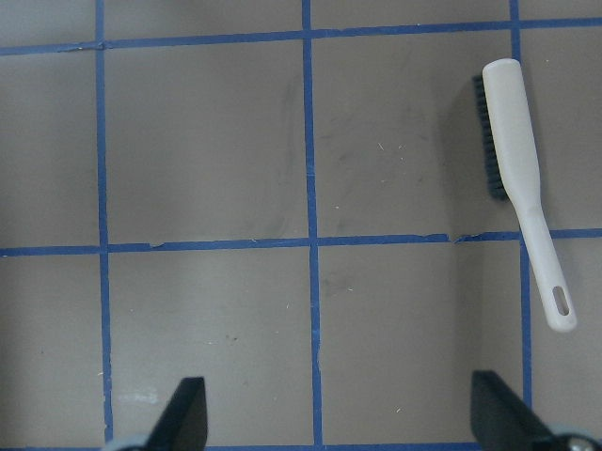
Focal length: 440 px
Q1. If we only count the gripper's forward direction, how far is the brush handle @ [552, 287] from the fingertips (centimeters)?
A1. roughly 25.0 cm

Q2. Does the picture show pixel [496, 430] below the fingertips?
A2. yes

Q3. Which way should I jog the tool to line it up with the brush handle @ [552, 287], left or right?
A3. right

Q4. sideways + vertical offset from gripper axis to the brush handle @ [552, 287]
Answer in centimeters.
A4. right 22.0 cm, down 2.4 cm

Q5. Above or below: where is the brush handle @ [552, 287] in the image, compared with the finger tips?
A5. above

